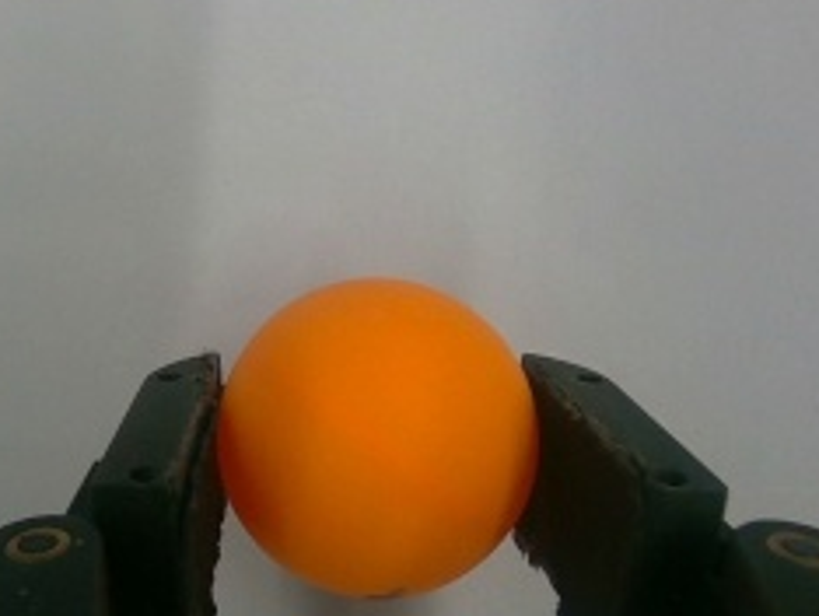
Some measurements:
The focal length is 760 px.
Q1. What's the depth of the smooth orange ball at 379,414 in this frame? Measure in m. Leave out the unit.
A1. 0.075

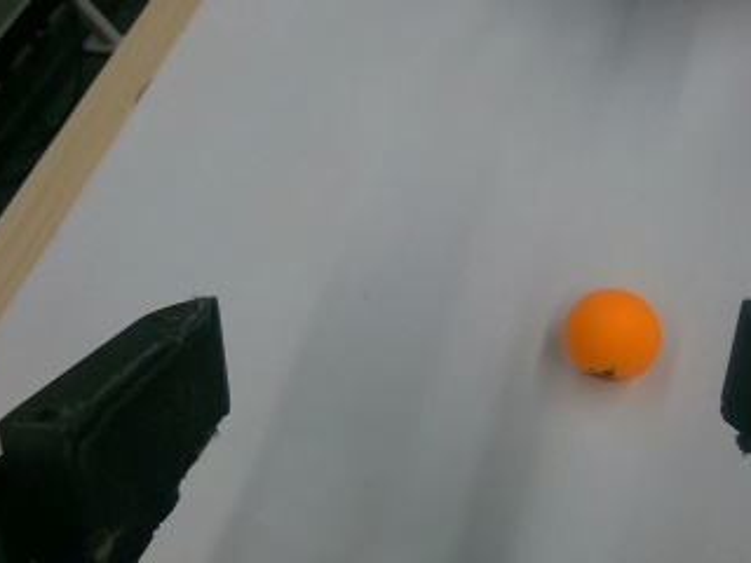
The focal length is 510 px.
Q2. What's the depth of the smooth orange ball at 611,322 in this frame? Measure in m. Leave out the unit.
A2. 0.207

